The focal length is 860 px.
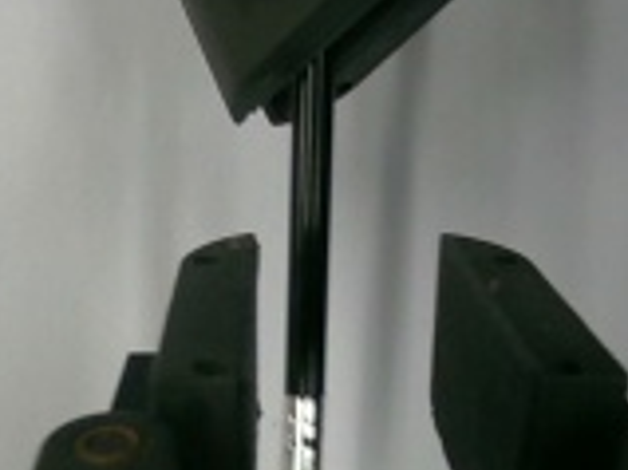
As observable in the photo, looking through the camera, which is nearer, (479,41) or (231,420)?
(231,420)

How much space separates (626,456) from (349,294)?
0.104 meters

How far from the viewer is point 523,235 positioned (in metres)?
0.175

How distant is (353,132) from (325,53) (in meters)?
0.056

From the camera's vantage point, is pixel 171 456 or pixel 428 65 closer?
pixel 171 456

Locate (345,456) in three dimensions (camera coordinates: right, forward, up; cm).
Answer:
(0.6, 17.3, -4.5)

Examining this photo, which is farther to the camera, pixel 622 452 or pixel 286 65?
pixel 286 65

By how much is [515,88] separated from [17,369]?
0.381 ft

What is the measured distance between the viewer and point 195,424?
76 mm

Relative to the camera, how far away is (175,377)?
0.252 ft

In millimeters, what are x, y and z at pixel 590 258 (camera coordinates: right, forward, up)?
(56, 175, -5)

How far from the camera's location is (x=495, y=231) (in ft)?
0.575

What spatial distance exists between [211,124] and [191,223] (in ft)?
0.067

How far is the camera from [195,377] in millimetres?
77

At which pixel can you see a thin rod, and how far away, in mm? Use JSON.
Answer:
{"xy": [306, 369], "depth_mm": 106}

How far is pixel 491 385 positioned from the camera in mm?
86

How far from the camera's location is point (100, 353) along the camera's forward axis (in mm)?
173

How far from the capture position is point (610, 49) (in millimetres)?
177
